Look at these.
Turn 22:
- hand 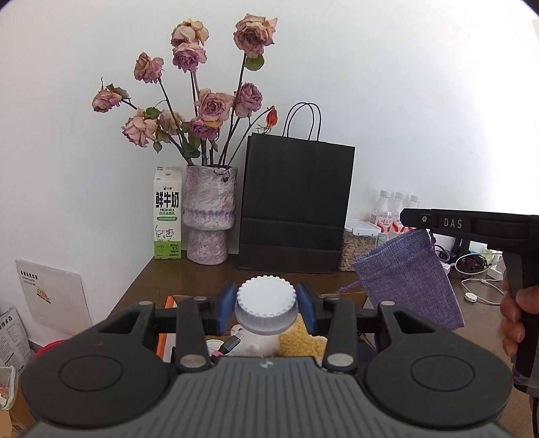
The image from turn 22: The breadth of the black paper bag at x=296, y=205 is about 0.25 m.
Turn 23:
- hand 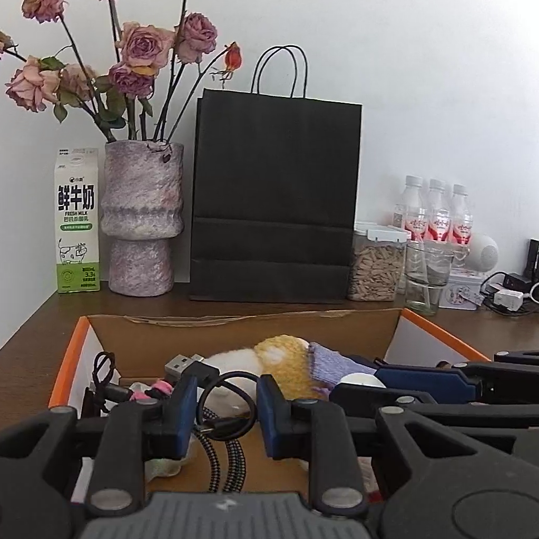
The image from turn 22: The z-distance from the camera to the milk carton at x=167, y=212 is 0.58 m.
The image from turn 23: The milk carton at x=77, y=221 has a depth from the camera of 0.58 m.
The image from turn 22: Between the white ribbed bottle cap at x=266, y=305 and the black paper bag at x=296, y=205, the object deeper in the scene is the black paper bag.
